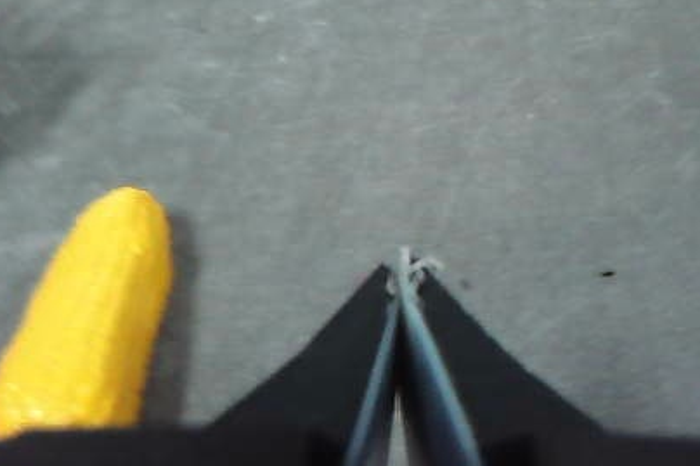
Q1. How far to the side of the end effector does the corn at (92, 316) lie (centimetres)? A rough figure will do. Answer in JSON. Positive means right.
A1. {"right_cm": -10}

